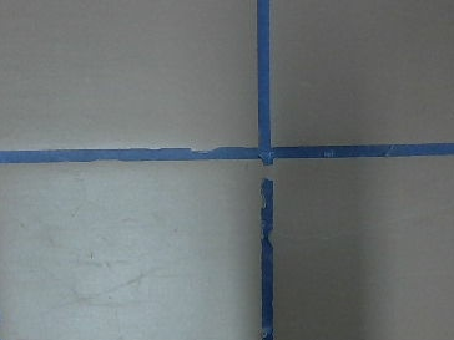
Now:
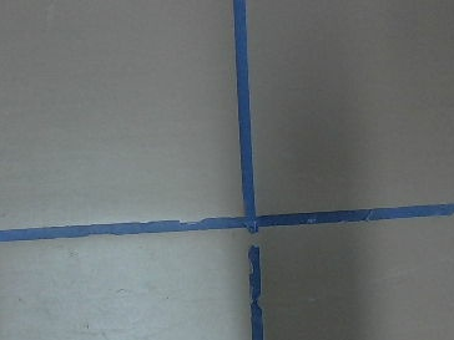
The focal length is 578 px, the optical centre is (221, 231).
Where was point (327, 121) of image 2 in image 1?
[350, 49]
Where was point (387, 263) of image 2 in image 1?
[405, 202]
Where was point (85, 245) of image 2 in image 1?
[91, 171]
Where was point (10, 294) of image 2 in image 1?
[12, 219]
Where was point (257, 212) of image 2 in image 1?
[272, 143]
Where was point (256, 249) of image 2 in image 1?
[269, 183]
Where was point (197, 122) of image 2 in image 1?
[214, 44]
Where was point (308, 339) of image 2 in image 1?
[319, 279]
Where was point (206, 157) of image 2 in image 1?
[221, 82]
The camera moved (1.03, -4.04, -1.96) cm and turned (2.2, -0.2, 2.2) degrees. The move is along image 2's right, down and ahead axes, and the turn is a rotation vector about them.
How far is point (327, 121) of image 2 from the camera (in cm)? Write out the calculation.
In image 1: (350, 49)
Lens distortion: small
Without the rotation = (350, 49) rotated by (-2.2, 0.2, -2.2) degrees = (344, 68)
Disparity in y = 68 - 121 = -53 px
Pixels from centre = 68 - 231 = -163 px
Depth = (focal length * move down - pixels from centre * move ahead) / disparity = (578 * (-4.04) - (-163) * (-1.96)) / (-53) = (-2335.12 - 319.48) / (-53) = -2654.6 / (-53) = 50.1 cm
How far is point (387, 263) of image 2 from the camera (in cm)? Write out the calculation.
In image 1: (405, 202)
Lens distortion: small
Without the rotation = (405, 202) rotated by (-2.2, 0.2, -2.2) degrees = (406, 217)
Disparity in y = 217 - 263 = -46 px
Pixels from centre = 217 - 231 = -14 px
Depth = (focal length * move down - pixels from centre * move ahead) / disparity = (578 * (-4.04) - (-14) * (-1.96)) / (-46) = (-2335.12 - 27.44) / (-46) = -2362.56 / (-46) = 51.4 cm
